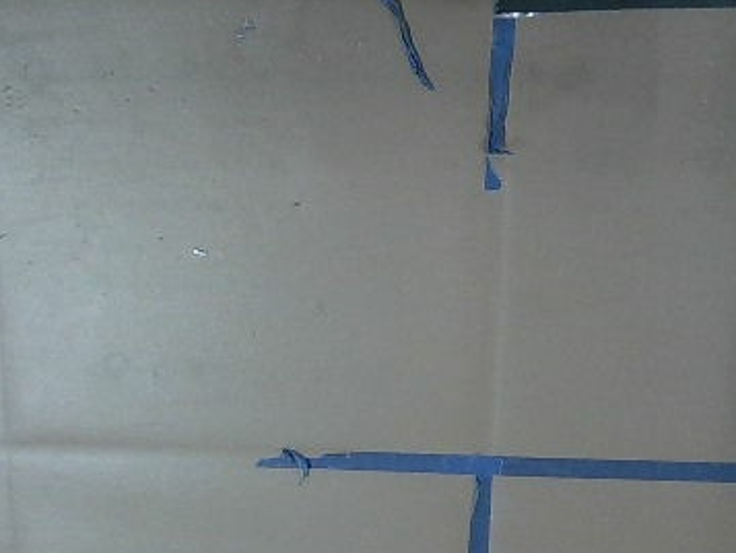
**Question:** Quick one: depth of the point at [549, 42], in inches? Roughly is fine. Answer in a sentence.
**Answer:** From where the picture was taken, the point at [549, 42] is about 17 in away.

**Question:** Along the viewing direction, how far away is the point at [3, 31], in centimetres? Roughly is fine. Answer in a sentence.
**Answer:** The z-distance from the camera to the point at [3, 31] is 43 cm.

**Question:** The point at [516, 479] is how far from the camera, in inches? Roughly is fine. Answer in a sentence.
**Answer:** The point at [516, 479] is at a depth of 19 in.

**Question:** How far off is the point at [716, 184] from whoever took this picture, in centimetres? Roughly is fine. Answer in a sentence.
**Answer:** From where the picture was taken, the point at [716, 184] is about 44 cm away.

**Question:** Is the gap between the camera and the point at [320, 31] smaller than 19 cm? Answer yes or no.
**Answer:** No

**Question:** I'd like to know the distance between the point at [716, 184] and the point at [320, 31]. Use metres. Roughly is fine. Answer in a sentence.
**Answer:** Measured in 3D, the distance from the point at [716, 184] to the point at [320, 31] is 0.19 m.

